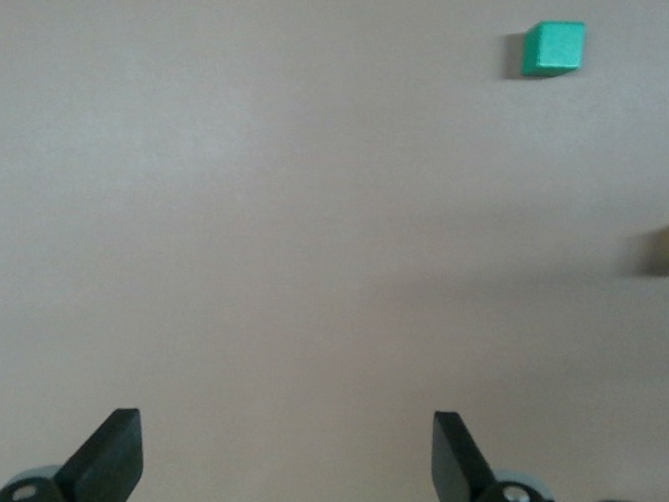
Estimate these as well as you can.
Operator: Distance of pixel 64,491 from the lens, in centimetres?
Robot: 11.1 centimetres
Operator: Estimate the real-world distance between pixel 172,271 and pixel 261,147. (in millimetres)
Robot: 199 millimetres
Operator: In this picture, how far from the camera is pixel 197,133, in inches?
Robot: 24.2 inches
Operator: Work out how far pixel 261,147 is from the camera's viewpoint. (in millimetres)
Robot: 619 millimetres
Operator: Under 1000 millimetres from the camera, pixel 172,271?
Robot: Yes
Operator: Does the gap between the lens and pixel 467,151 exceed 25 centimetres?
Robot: Yes
